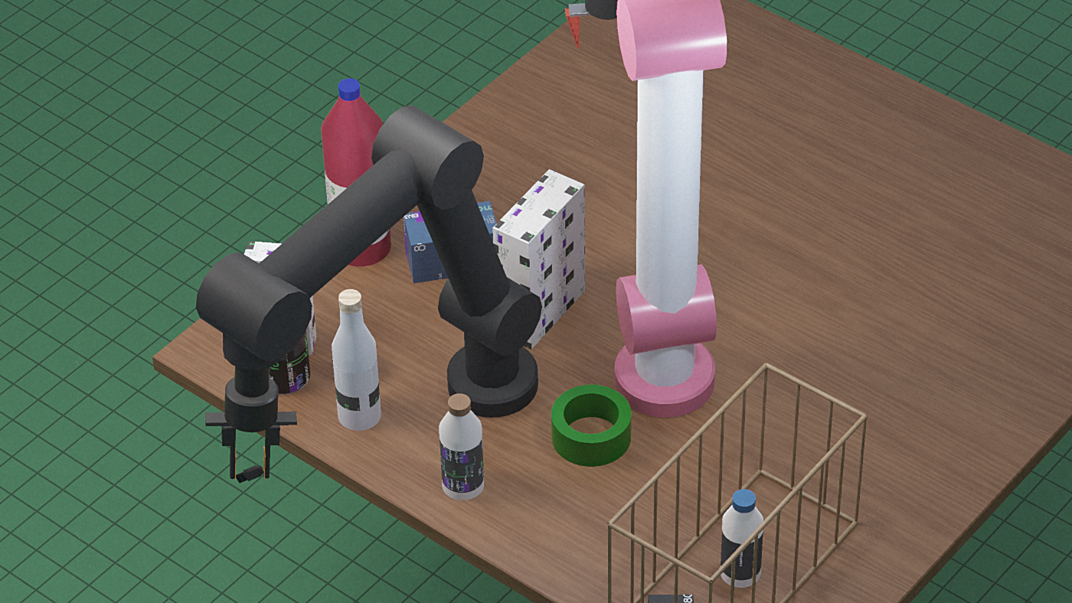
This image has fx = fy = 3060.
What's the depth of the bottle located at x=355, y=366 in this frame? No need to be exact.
It's about 4.2 metres away.
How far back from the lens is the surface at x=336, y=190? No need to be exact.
It's about 4.4 metres away.
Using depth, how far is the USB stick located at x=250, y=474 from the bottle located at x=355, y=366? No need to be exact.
roughly 0.3 metres
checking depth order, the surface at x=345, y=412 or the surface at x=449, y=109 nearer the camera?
The surface at x=345, y=412 sits closer.
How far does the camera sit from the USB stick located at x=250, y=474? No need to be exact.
Maybe 3.9 metres.
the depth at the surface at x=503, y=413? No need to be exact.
About 4.2 metres.
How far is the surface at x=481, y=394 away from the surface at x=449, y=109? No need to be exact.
About 1.5 metres.
